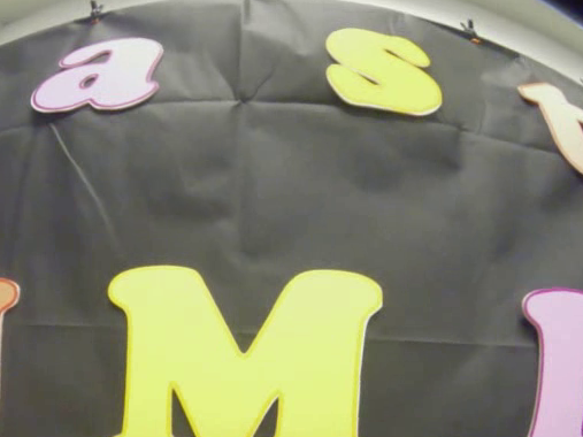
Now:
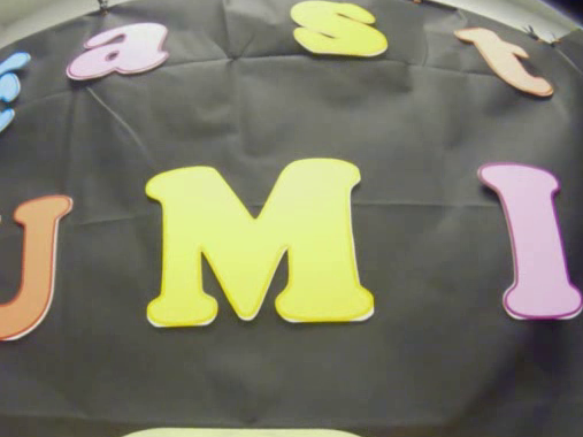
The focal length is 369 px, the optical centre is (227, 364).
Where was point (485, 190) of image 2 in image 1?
[524, 325]
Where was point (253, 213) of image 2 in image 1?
[241, 344]
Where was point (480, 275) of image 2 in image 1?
[493, 433]
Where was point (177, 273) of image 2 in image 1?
[142, 410]
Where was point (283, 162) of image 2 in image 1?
[288, 272]
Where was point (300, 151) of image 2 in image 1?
[312, 255]
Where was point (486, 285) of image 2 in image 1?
out of view
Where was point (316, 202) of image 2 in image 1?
[322, 337]
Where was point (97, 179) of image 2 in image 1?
[50, 263]
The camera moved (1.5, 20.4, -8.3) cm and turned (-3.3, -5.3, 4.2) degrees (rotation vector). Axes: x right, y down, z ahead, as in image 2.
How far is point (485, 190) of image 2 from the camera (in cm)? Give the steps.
In image 1: (524, 325)
Lens distortion: too large to triangulate
Depth by eye ≈ 40.7 cm
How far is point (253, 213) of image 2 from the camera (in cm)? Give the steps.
In image 1: (241, 344)
Lens distortion: too large to triangulate
Depth by eye ≈ 52.2 cm
